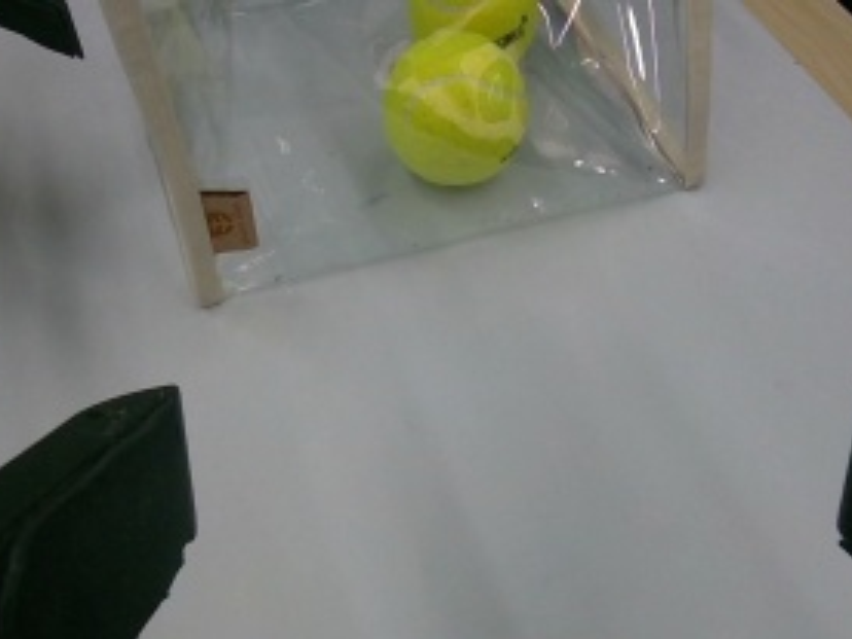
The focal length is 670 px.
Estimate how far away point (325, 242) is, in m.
0.309
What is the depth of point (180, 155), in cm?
22.4
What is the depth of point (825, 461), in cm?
27.2
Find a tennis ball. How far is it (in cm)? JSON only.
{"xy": [452, 97], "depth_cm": 26.9}
